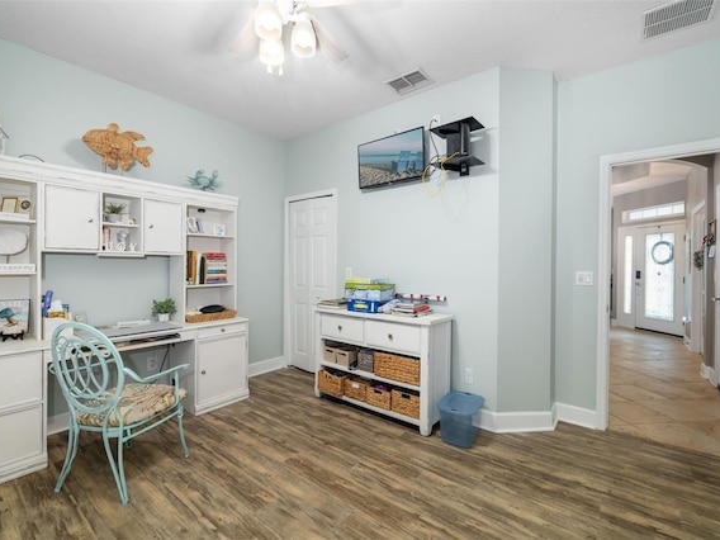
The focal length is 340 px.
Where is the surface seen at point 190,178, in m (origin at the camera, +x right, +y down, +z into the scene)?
(-1.67, -0.90, 3.38)

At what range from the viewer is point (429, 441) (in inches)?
99.9

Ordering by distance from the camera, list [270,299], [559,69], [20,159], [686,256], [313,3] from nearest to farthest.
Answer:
[313,3] → [20,159] → [559,69] → [270,299] → [686,256]

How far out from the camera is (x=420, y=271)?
318 cm

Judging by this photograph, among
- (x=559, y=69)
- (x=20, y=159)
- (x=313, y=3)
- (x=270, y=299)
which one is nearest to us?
(x=313, y=3)

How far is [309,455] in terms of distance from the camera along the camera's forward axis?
2.35 meters

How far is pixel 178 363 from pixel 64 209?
1.51 meters

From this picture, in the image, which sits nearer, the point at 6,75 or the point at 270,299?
the point at 6,75

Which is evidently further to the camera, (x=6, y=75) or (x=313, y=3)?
(x=6, y=75)

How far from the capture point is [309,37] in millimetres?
1791

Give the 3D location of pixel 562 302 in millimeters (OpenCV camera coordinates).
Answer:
(1688, 271, 2864)

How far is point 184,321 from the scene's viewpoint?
305cm

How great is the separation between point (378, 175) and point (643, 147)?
2106 millimetres

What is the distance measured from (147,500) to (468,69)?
12.0 feet

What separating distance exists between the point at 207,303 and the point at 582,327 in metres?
3.47

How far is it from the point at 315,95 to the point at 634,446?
3824mm

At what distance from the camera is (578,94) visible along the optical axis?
2800 mm

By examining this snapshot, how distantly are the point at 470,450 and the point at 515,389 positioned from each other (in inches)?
25.0

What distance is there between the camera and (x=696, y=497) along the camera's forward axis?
1911mm

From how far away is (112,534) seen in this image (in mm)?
1656

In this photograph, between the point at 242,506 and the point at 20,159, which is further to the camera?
the point at 20,159

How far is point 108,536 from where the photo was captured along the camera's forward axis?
1640 mm

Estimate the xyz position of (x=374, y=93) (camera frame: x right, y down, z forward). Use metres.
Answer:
(0.13, -1.63, 3.15)
